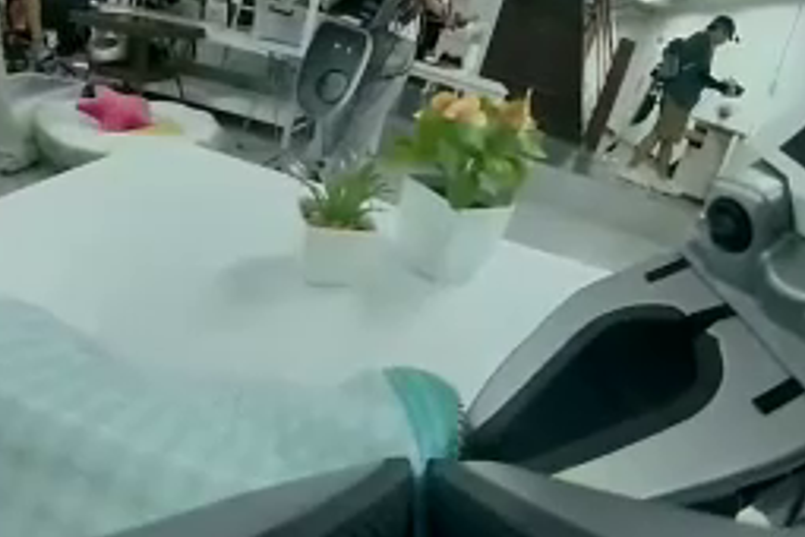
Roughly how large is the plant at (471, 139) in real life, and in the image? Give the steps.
Real size ~ 8.7 cm
Edges: (427, 106), (521, 176)
Size in pixels = sqrt((521 - 427)**2 + (176 - 106)**2) = 117 px
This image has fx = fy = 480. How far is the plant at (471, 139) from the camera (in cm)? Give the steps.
Distance from the camera = focal length * real size / size in pixels = 480 * 8.7 / 117 = 35.7 cm
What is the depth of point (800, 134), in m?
0.125
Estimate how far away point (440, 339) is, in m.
0.302
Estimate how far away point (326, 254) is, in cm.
30.6
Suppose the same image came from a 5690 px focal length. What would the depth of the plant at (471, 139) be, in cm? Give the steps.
Distance from the camera = focal length * real size / size in pixels = 5690 * 8.7 / 117 = 423.1 cm
